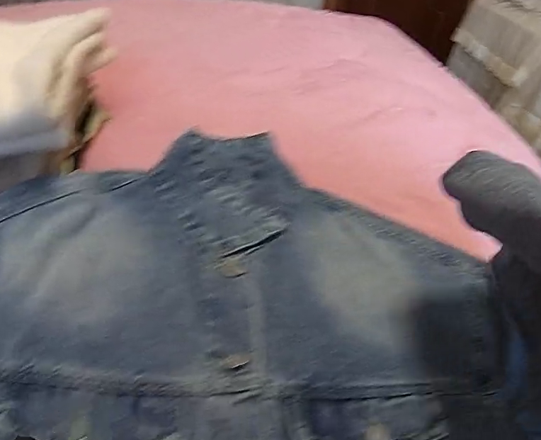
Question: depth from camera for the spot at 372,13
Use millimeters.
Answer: Depth: 2583 mm.

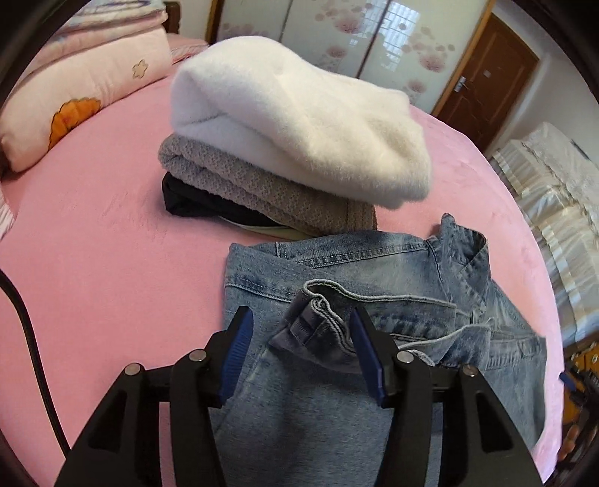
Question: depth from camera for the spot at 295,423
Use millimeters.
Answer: Depth: 142 mm.

